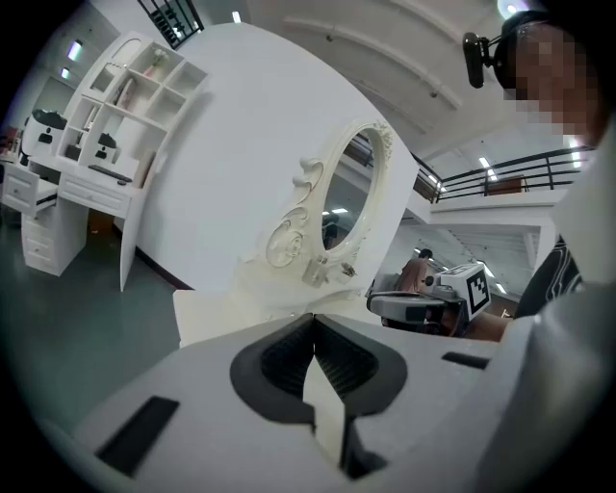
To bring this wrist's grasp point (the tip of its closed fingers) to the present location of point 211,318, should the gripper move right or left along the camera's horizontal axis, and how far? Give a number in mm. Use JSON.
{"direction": "left", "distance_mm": 207}

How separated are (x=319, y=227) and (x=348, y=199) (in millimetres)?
3474

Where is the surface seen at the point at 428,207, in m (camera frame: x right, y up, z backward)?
(2.907, 0.890, -2.878)

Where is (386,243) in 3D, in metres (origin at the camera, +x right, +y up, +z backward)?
(0.633, 0.008, -1.104)

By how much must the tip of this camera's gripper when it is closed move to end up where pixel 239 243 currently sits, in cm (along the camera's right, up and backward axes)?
(-17.5, 5.6, -21.7)

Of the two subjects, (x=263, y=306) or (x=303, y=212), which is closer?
(x=263, y=306)

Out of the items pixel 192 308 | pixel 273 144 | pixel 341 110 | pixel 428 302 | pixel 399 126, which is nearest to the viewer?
pixel 428 302

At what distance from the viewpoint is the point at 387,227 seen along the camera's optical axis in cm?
103.6

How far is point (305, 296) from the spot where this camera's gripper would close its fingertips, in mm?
249

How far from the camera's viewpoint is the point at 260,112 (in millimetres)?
259

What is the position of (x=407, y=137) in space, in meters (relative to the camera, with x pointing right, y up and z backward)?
(3.459, 3.758, -3.810)

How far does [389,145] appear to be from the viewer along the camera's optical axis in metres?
0.580

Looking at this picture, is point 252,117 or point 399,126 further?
point 399,126

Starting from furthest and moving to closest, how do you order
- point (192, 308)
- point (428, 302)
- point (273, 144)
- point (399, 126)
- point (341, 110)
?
1. point (399, 126)
2. point (341, 110)
3. point (273, 144)
4. point (192, 308)
5. point (428, 302)

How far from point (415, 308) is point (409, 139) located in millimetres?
6266

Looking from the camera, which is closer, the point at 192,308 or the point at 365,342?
the point at 365,342

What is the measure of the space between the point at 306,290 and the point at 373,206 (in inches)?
25.24

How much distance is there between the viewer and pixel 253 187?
1.014ft

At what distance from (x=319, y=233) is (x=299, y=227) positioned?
0.076m

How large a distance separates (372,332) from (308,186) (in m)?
0.355

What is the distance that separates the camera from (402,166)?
96.1 cm

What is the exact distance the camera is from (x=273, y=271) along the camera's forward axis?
1.254 ft

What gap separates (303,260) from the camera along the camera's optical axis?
0.458 metres

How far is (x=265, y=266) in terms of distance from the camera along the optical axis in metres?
0.356

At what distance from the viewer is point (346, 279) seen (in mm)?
623

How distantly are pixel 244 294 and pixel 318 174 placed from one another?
0.347m

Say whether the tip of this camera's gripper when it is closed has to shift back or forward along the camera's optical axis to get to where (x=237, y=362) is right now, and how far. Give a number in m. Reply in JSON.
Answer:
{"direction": "back", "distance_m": 0.065}
